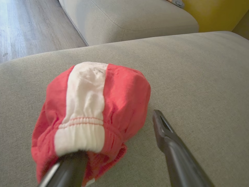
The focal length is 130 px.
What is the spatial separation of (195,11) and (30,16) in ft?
4.34

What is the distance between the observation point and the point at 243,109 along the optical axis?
0.27m

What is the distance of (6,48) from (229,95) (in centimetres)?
118.6

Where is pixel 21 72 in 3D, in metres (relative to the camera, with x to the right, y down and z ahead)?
(-0.213, -0.044, 0.262)

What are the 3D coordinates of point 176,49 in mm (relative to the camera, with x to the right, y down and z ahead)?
(156, -131, 386)

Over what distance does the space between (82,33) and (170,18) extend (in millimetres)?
512

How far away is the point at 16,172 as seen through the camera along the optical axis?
0.15 meters

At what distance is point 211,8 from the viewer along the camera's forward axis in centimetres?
66.2

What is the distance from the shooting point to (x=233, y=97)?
0.959 feet

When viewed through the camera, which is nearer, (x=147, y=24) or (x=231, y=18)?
(x=147, y=24)

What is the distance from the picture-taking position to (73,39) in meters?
0.98

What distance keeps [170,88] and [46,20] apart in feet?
4.25

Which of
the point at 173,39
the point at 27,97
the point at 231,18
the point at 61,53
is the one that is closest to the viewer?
the point at 27,97

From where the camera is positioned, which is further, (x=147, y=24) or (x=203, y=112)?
(x=147, y=24)

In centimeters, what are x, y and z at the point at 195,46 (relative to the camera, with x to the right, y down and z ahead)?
(23.6, -15.5, 42.3)

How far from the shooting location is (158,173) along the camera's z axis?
17.1 cm

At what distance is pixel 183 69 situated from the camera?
328mm

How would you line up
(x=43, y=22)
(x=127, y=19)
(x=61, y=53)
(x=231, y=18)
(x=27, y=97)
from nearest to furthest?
(x=27, y=97) → (x=61, y=53) → (x=127, y=19) → (x=231, y=18) → (x=43, y=22)

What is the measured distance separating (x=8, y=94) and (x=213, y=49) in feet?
1.87

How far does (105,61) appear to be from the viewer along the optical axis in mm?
310

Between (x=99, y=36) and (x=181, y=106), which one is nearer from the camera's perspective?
(x=181, y=106)

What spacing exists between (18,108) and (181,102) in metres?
0.29

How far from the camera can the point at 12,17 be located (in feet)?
3.49
